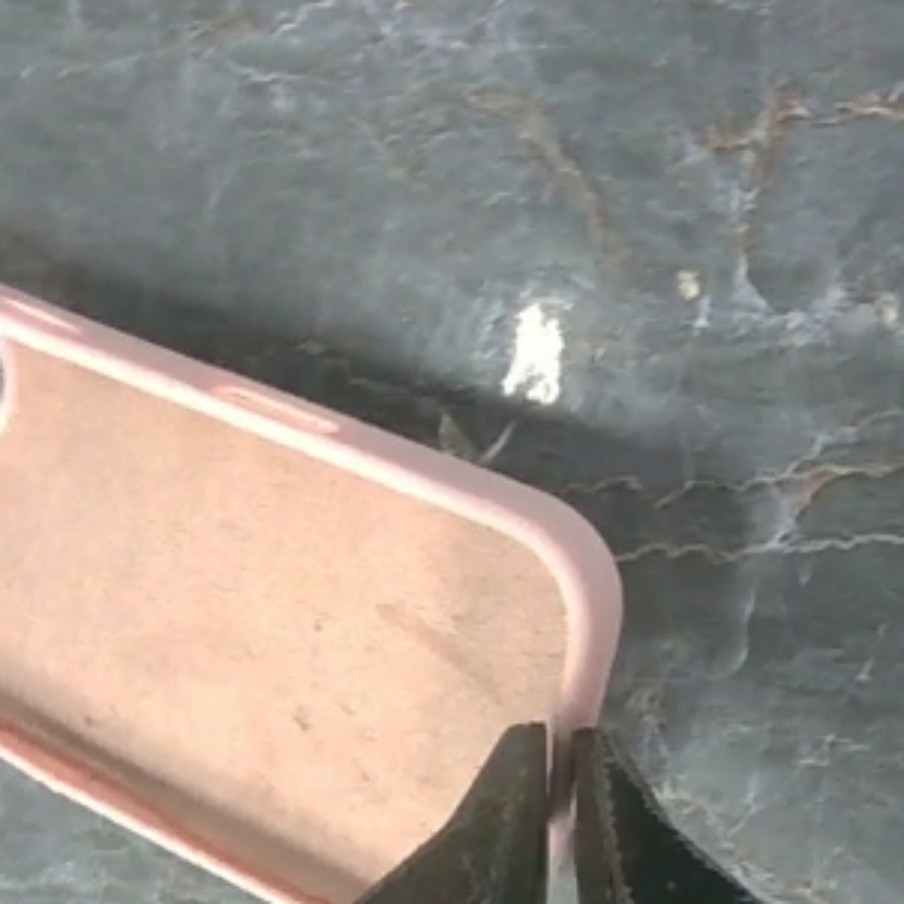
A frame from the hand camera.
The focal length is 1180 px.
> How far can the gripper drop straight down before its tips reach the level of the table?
3.2 centimeters
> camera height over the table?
16.4 centimeters
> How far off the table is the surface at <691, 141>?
0.0 centimeters
